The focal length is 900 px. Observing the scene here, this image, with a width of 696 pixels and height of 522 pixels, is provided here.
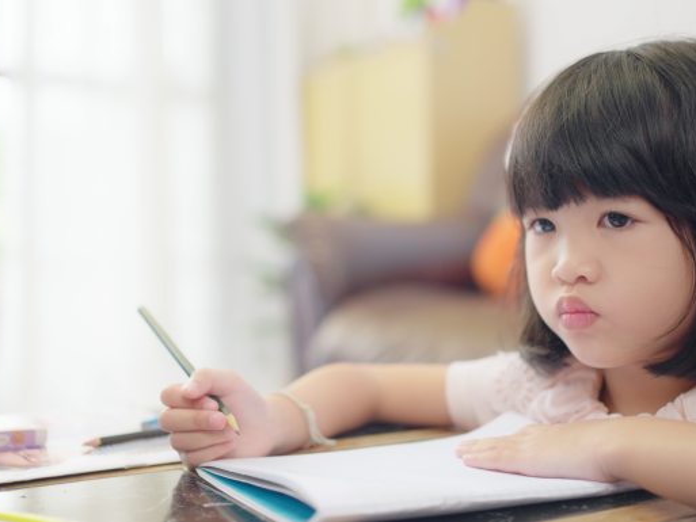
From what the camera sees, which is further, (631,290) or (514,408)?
(514,408)

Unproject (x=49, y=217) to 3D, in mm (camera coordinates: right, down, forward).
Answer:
(-929, -135, 2777)

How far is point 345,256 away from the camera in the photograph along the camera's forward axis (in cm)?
217

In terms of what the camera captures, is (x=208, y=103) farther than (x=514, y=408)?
Yes

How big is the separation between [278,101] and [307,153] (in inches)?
9.7

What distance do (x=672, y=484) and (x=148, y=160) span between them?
256 cm

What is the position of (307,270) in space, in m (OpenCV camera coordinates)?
(-0.10, 0.02, 2.19)

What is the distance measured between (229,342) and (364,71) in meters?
1.05

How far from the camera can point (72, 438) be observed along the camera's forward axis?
0.79 meters

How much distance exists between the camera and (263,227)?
3062mm

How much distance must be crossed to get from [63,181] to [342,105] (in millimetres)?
1009

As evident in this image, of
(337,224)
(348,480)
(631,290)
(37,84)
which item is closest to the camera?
(348,480)

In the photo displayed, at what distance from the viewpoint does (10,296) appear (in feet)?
8.91

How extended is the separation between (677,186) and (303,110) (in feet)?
9.33

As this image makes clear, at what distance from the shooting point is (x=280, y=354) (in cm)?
328

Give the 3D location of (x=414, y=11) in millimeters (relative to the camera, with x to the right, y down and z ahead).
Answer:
(212, -797, 2886)

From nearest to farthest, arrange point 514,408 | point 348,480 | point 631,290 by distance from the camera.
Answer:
point 348,480 < point 631,290 < point 514,408

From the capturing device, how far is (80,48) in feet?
9.26

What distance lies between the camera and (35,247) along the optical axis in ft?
8.99

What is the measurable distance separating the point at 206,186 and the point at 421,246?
1058 millimetres

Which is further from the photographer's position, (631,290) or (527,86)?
(527,86)

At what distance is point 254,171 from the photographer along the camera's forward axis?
3.26m

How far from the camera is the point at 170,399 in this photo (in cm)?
68
